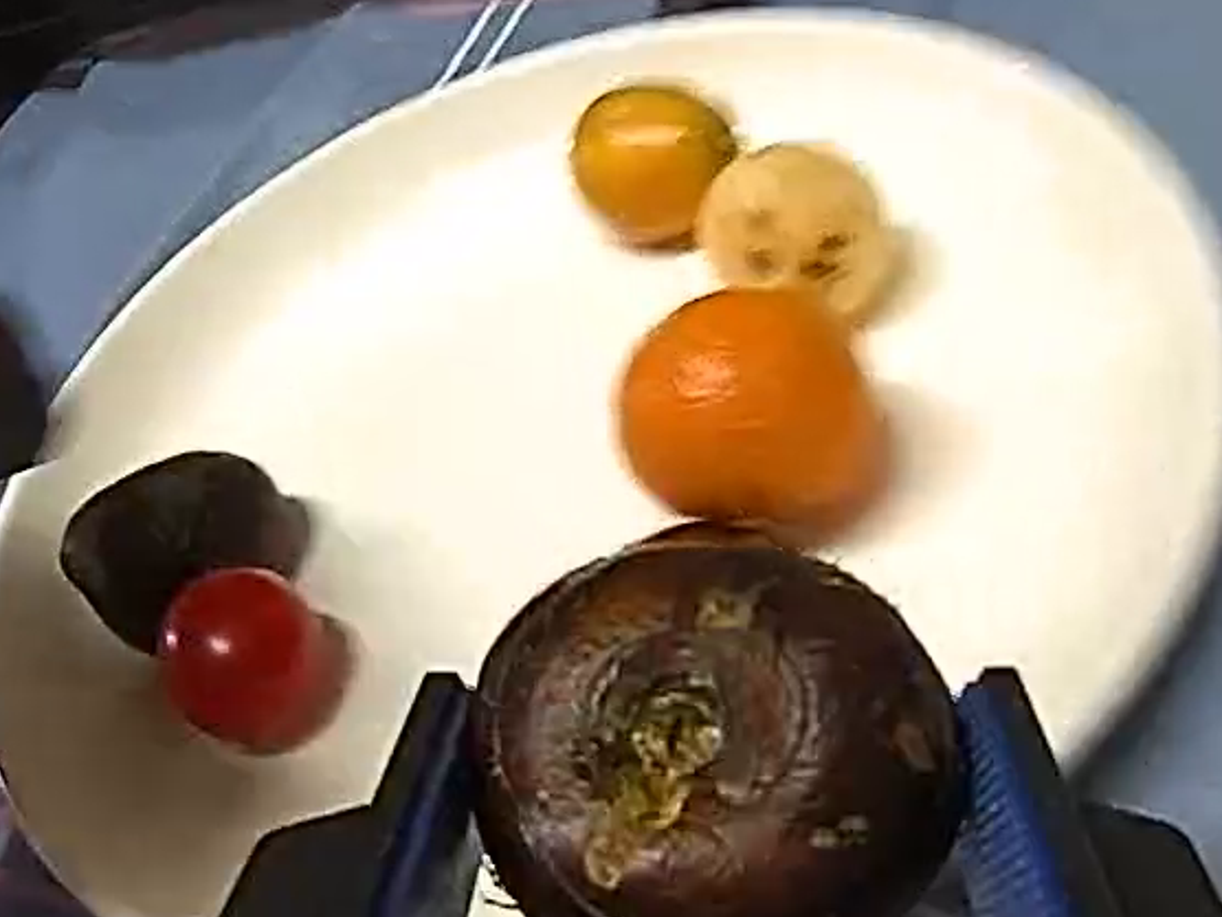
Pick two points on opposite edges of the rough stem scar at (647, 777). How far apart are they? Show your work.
True size ~ 1.8 cm
Opposite edges: (587, 879), (703, 684)
Apparent size = sqrt((703 - 587)**2 + (879 - 684)**2) = 227 px
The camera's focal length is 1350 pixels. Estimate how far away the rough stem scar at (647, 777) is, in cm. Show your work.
Depth = focal length * true size / apparent size = 1350 * 1.8 / 227 = 10.7 cm
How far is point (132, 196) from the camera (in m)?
0.422
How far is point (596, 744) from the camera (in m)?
0.105
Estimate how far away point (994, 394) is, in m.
0.257
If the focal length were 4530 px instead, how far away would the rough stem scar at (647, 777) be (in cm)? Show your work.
Depth = focal length * true size / apparent size = 4530 * 1.8 / 227 = 35.9 cm
